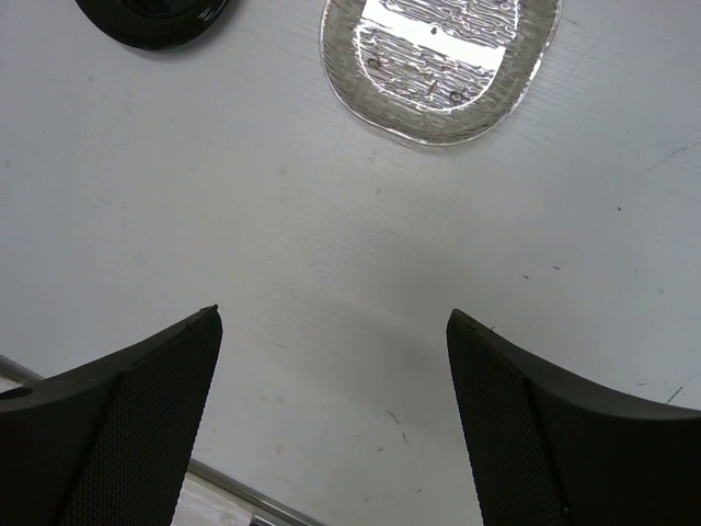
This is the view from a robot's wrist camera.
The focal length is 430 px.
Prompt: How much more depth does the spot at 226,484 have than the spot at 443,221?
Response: 4.1 inches

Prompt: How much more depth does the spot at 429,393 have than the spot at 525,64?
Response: 2.9 inches

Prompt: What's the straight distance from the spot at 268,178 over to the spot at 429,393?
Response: 8.7 inches

